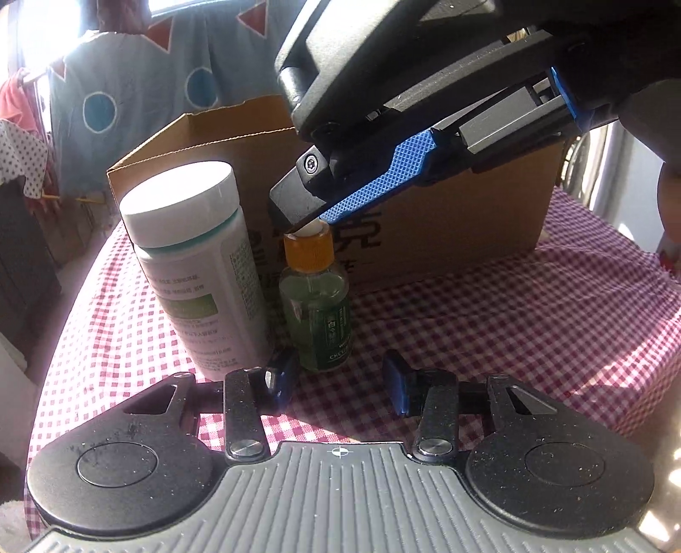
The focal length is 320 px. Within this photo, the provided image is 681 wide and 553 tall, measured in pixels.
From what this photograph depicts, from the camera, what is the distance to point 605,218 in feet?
2.747

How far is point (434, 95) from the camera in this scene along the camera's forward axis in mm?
61

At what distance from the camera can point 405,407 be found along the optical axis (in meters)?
0.097

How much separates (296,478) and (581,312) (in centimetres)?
22.3

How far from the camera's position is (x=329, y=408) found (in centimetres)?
14.6

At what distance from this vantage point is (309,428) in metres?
0.138

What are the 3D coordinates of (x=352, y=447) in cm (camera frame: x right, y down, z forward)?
(0.3, 3.7, 6.5)

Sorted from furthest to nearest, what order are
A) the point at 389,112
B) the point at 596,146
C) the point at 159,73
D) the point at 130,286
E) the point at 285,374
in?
the point at 159,73
the point at 596,146
the point at 130,286
the point at 285,374
the point at 389,112

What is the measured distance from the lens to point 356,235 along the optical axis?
0.632 ft

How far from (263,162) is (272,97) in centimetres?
20.9

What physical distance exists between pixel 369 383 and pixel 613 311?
199mm

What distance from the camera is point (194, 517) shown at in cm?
4.0

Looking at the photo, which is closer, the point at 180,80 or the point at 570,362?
the point at 570,362

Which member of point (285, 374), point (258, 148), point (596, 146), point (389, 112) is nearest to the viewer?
point (389, 112)

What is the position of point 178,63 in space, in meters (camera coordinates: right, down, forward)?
(-0.726, -0.970, 1.042)

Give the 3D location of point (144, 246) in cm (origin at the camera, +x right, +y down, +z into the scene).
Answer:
(-7.1, -1.3, 10.0)

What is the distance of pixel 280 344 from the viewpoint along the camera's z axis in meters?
0.176

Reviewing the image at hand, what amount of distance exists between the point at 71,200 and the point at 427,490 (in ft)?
6.056

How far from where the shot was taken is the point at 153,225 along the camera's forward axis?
95 mm

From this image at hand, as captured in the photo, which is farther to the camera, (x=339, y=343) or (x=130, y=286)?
(x=130, y=286)

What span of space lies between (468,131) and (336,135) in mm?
53

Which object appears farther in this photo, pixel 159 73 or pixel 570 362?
pixel 159 73

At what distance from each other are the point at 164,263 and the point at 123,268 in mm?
197
